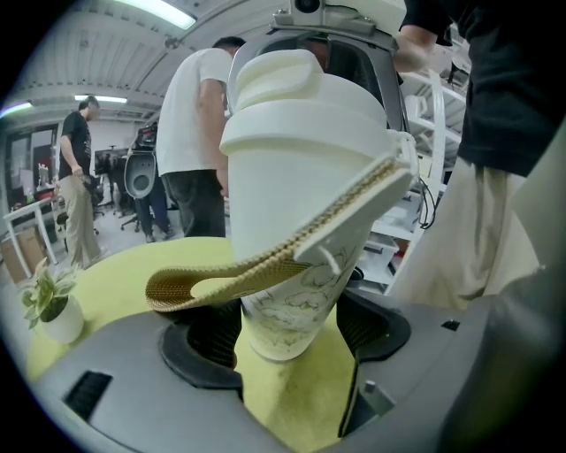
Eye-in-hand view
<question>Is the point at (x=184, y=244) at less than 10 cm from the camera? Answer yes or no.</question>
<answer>No</answer>
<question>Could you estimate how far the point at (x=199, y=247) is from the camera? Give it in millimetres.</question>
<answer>~274 mm</answer>
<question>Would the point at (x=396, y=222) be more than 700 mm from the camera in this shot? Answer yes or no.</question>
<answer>Yes</answer>
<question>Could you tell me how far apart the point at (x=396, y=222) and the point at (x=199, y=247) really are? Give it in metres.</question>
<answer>~1.299 m</answer>
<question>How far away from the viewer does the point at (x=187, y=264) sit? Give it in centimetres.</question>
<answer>~21.8 cm</answer>
